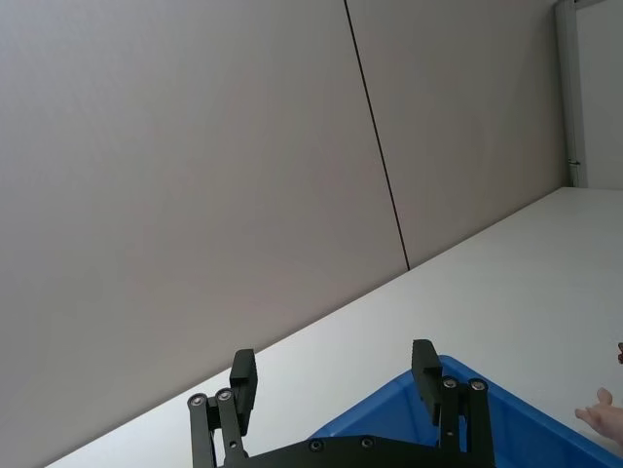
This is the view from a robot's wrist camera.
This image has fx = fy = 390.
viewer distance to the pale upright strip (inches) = 28
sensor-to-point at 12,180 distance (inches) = 16
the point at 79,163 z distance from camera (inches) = 17
